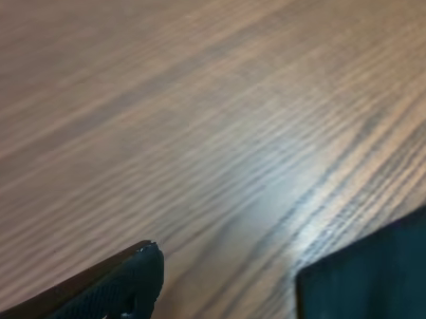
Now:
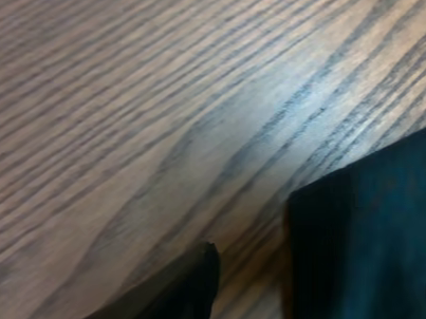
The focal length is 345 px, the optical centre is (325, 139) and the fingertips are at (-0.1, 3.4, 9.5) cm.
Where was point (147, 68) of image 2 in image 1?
[198, 178]
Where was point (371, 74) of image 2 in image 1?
[356, 181]
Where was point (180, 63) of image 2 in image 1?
[221, 174]
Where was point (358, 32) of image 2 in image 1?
[346, 151]
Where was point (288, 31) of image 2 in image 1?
[297, 151]
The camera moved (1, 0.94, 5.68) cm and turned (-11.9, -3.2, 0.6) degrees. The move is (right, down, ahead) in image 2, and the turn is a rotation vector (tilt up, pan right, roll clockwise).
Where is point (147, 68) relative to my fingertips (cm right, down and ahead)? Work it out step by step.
Same point in image 1: (198, 178)
Lens distortion: small
Corrected for the turn = (198, 178) rotated by (11.9, 3.2, -0.6) degrees = (220, 107)
Parallax in x = 220 − 147 = 73 px
Pixels from centre = 220 − 325 = -105 px
Depth = (focal length × move right − pixels from centre × move ahead) ÷ parallax = (345 × 1 − (-105) × 5.68) ÷ 73 = (345 − (-596.4)) ÷ 73 = 941.4 ÷ 73 = 12.9 cm
Right of the camera = (x − centre x) × depth ÷ focal length = (147 − 325) × 12.9 ÷ 345 = -6.7 cm
Down from the camera = (y − centre y) × depth ÷ focal length = (68 − 139) × 12.9 ÷ 345 = -2.7 cm
Offset = (right, down, depth) − fingertips = (-6.7, -2.7, 12.9) − (-0.1, 3.4, 9.5) = (-6.6, -6.1, 3.4) cm
Is that point where the fingertips would close? no
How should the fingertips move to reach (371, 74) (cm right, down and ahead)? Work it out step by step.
Same point in image 1: (356, 181)
Lens distortion: small
Corrected for the turn = (356, 181) rotated by (11.9, 3.2, -0.6) degrees = (376, 109)
Parallax in y = 109 − 74 = 35 px
Pixels from centre = 109 − 139 = -30 px
Depth = (focal length × move down − pixels from centre × move ahead) ÷ parallax = (345 × 0.94 − (-30) × 5.68) ÷ 35 = (324.3 − (-170.4)) ÷ 35 = 494.7 ÷ 35 = 14.1 cm
Right of the camera = (x − centre x) × depth ÷ focal length = (371 − 325) × 14.1 ÷ 345 = 1.9 cm
Down from the camera = (y − centre y) × depth ÷ focal length = (74 − 139) × 14.1 ÷ 345 = -2.7 cm
Offset = (right, down, depth) − fingertips = (1.9, -2.7, 14.1) − (-0.1, 3.4, 9.5) = (2.0, -6.1, 4.6) cm
Is that point where the fingertips would close? no
